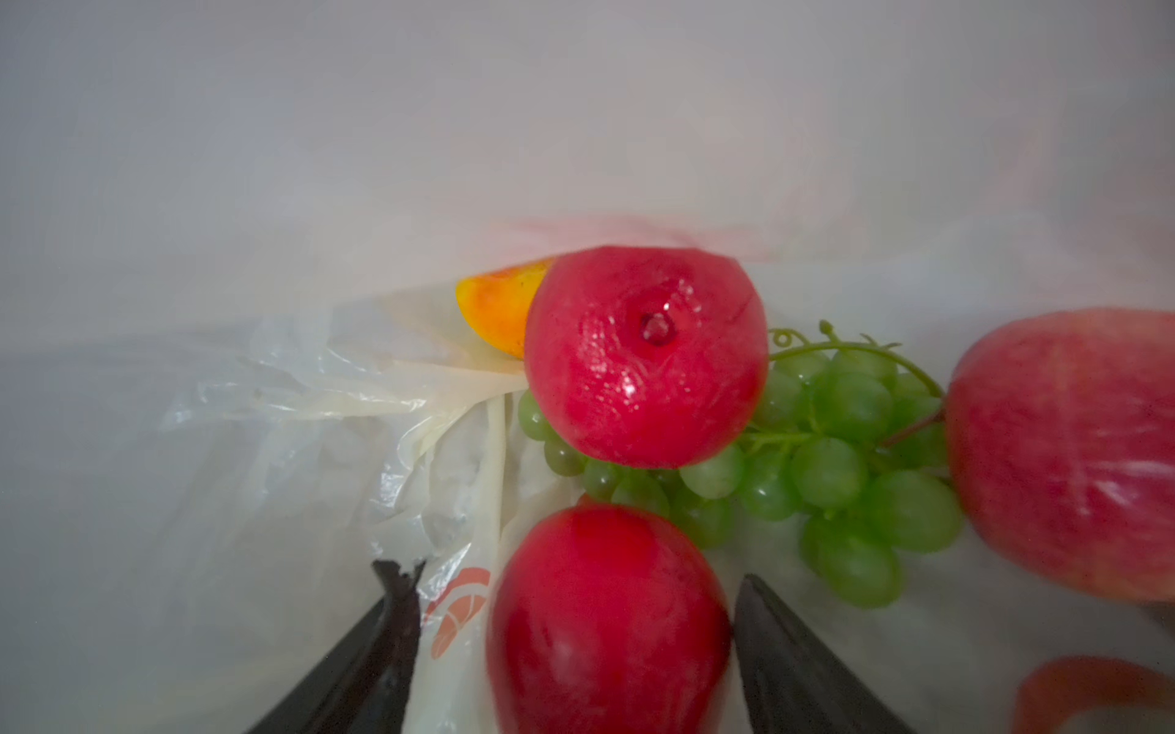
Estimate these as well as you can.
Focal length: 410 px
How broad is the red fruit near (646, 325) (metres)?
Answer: approximately 0.051 meters
